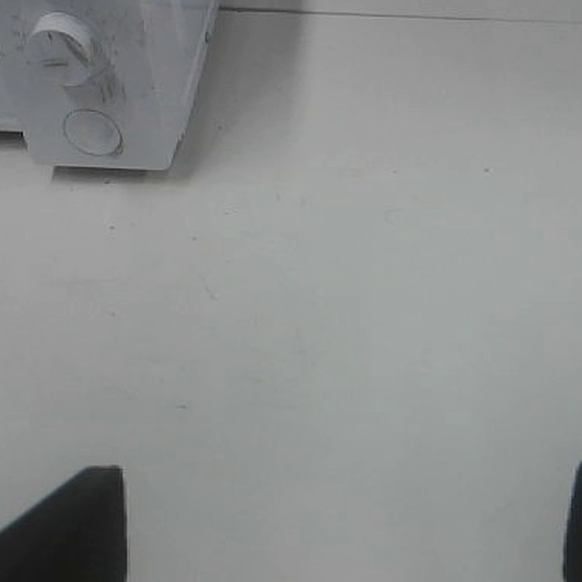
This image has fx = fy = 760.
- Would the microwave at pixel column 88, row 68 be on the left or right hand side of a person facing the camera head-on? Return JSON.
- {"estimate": "right"}
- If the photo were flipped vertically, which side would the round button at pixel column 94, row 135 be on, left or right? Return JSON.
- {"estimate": "left"}
